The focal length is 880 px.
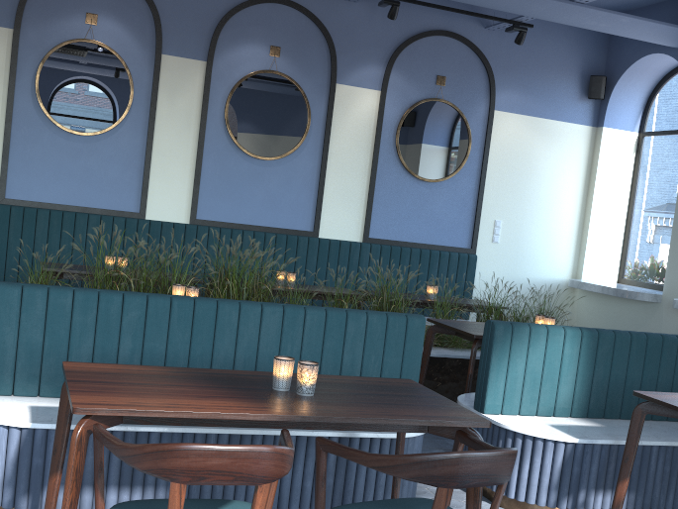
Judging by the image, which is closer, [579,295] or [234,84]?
[234,84]

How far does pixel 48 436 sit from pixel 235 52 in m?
5.50

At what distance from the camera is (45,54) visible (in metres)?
7.76

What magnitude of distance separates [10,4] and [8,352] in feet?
15.8

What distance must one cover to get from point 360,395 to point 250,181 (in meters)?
5.43

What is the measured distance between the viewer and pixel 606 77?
960 cm

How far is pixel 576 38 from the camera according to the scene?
9591mm

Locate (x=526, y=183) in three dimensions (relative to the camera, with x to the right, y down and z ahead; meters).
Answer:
(2.01, -0.76, 9.54)

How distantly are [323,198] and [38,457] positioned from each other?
5.53m

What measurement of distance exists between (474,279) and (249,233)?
251 centimetres

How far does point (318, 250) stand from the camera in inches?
343

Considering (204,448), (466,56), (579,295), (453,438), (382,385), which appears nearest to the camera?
(204,448)

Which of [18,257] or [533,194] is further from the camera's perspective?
[533,194]

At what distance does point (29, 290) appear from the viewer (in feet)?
12.6

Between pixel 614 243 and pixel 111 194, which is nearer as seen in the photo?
pixel 111 194

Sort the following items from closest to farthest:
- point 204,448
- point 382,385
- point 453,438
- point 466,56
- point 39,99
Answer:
point 204,448, point 453,438, point 382,385, point 39,99, point 466,56

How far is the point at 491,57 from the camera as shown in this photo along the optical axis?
9269 mm

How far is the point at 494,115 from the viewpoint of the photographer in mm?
9339

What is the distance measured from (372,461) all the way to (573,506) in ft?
7.25

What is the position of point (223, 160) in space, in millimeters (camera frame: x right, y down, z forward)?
(-1108, -893, 8388)

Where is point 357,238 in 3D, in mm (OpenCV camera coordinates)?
(190, -164, 8926)

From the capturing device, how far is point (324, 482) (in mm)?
2785

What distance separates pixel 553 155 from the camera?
31.6 feet
